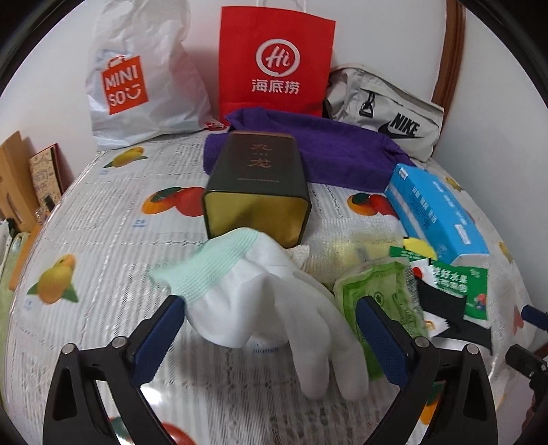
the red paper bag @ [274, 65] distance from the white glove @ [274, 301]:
422 mm.
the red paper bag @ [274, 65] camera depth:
309 mm.
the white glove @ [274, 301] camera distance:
104 mm.
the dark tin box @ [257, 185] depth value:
148 mm.
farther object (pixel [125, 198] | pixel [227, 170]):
Pixel [125, 198].
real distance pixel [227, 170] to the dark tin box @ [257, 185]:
31 mm.
